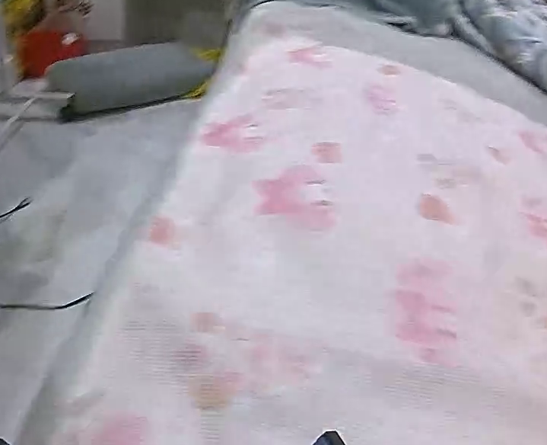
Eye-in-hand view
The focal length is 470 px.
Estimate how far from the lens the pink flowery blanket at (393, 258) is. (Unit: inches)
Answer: 10.1 inches
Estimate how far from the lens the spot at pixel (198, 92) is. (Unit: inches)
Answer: 54.2 inches
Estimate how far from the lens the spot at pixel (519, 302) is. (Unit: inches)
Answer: 10.1 inches
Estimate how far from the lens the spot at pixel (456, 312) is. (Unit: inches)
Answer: 9.2 inches
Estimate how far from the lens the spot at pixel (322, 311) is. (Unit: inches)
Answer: 8.4 inches
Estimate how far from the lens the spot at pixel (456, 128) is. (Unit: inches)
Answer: 17.2 inches
